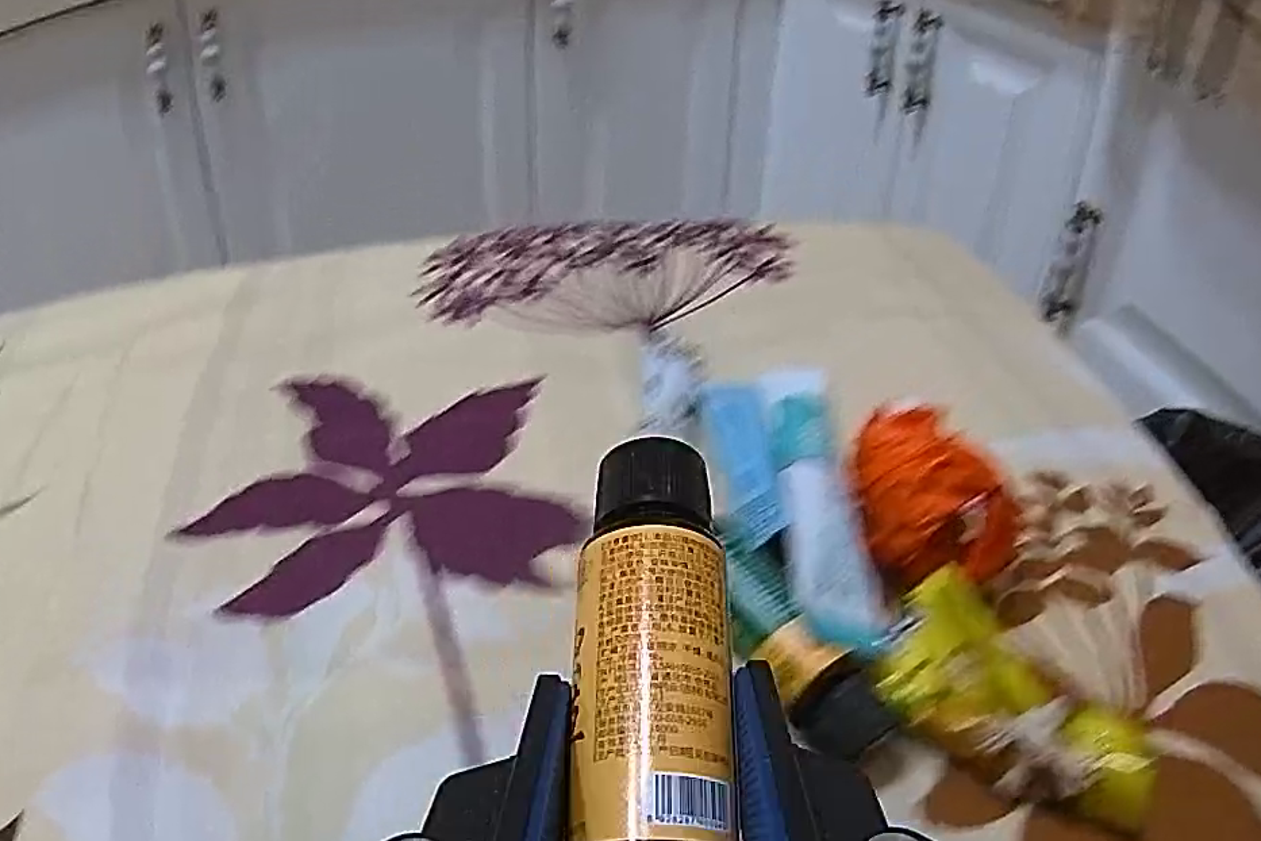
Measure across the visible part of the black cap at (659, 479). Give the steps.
True size ≈ 1.8 cm
Opposite edges: (597, 483), (706, 477)
Size in the image = √((706 - 597)² + (483 - 477)²) = 109 px
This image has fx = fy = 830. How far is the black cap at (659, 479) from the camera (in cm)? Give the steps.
Distance from the camera = focal length × true size / size in the image = 830 × 1.8 / 109 = 13.7 cm
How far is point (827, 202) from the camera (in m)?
1.043
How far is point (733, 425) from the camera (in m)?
0.258
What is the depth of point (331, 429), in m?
0.267
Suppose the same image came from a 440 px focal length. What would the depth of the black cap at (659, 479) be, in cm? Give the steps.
Distance from the camera = focal length × true size / size in the image = 440 × 1.8 / 109 = 7.3 cm
